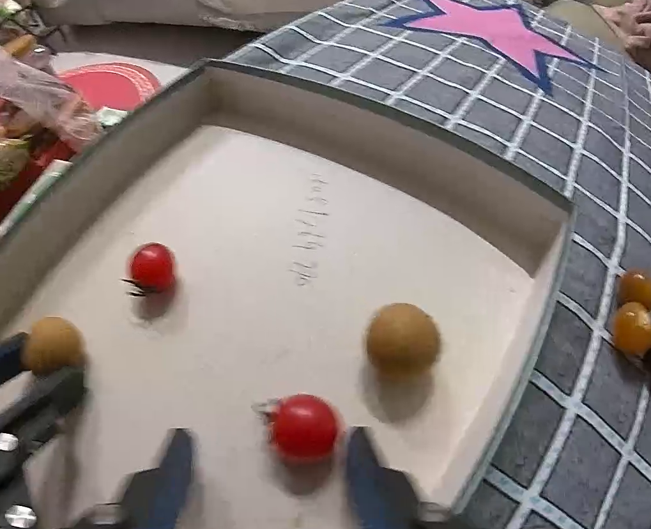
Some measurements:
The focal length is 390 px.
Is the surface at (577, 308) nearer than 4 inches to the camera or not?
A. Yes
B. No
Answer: B.
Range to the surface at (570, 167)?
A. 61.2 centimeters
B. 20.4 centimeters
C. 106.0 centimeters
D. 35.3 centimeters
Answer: B.
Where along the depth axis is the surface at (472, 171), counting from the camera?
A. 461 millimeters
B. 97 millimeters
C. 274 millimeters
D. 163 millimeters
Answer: D.
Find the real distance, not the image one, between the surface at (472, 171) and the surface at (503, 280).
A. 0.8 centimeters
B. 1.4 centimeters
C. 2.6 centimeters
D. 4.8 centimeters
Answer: D.
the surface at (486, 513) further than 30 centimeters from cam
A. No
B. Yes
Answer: A.
